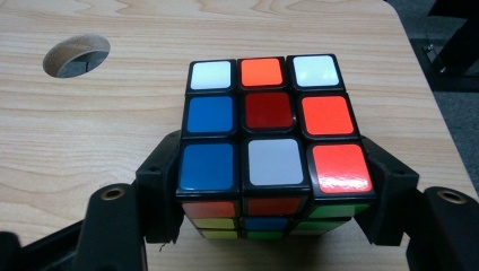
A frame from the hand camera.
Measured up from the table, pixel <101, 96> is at 0.0 cm.
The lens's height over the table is 12.1 cm.
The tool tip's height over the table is 2.2 cm.
